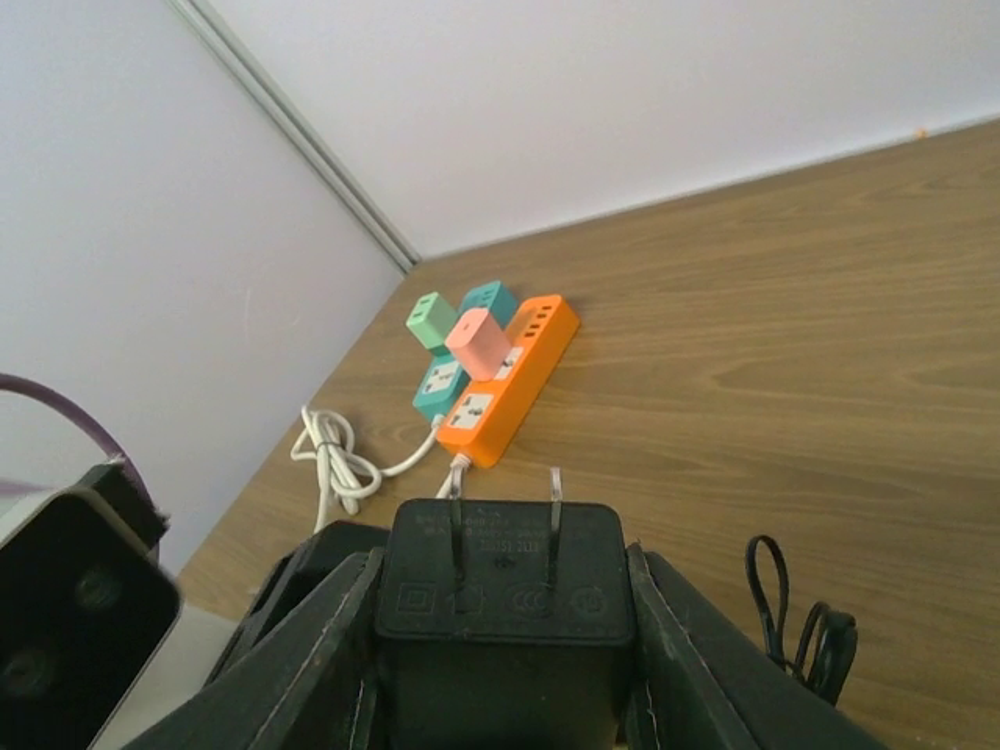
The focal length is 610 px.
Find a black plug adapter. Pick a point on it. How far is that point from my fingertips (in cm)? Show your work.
Where the fingertips would meet: pixel (505, 587), depth ~ 9.6 cm
Black plug adapter: pixel (505, 621), depth ~ 8.0 cm
Forward = object depth - fingertip depth = 8.0 - 9.6 = -1.6 cm
Right of the fingertips ~ 0.0 cm
Down from the fingertips ~ -0.1 cm
Straight-line distance = sqrt(forward**2 + right**2 + down**2) = sqrt((-1.6)**2 + 0.0**2 + (-0.1)**2) = 1.6 cm
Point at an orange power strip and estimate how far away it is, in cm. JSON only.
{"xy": [480, 425], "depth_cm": 46.3}
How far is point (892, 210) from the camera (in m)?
0.406
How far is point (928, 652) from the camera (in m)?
0.236
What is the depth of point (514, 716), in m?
0.085
